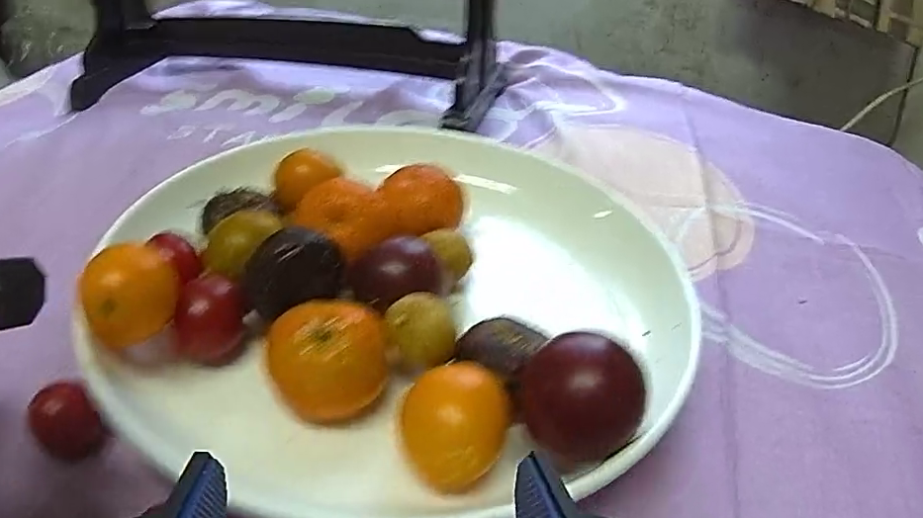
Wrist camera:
The small orange lies at roughly 6.9 in from the camera.
The distance from the white plate at (598,230) to the small orange at (454,425) is 6.2 in.
Side to side, the width of the small orange is about 1.4 in.
